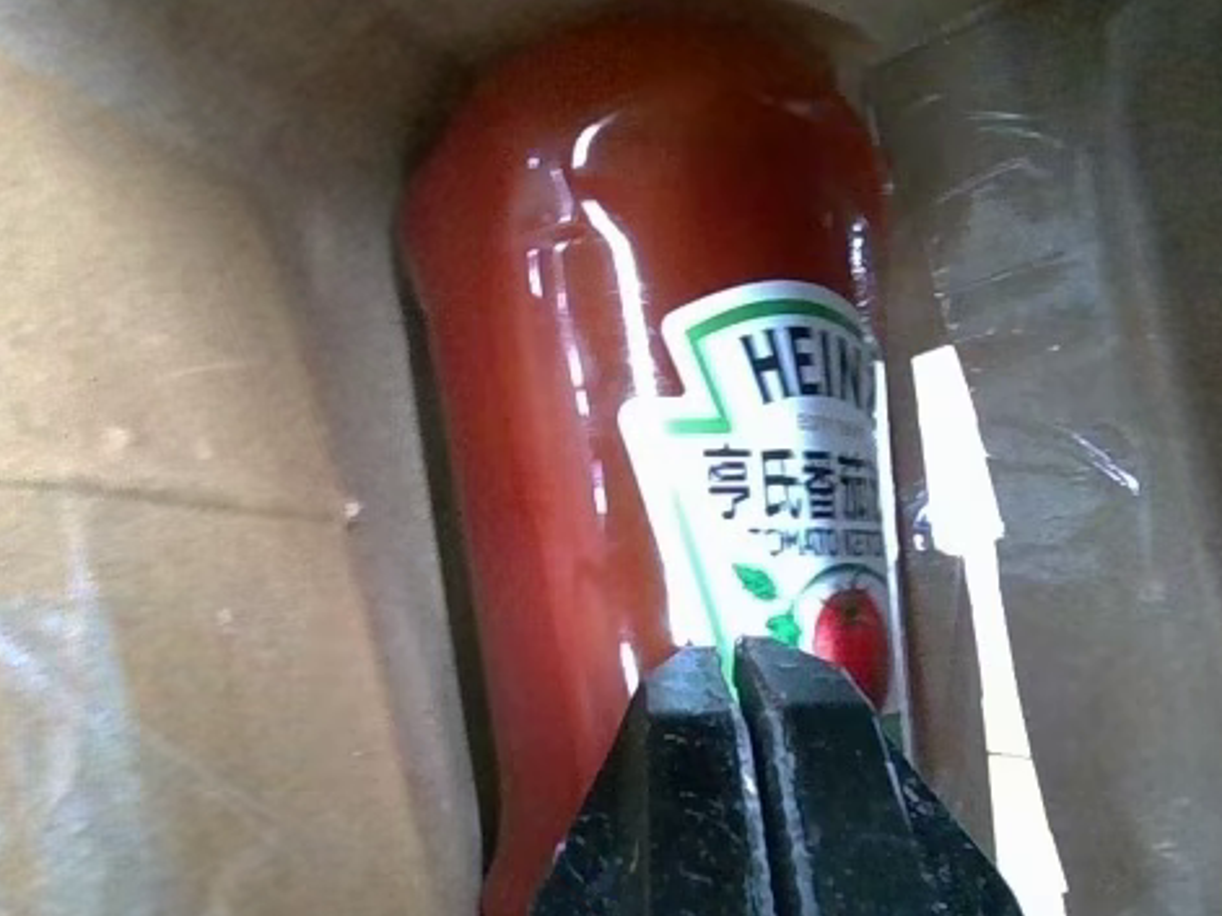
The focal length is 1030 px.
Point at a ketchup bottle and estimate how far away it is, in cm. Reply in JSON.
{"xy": [642, 232], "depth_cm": 10.1}
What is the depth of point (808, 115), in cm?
10.4
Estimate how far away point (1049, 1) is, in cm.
11.6
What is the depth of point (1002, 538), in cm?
12.8
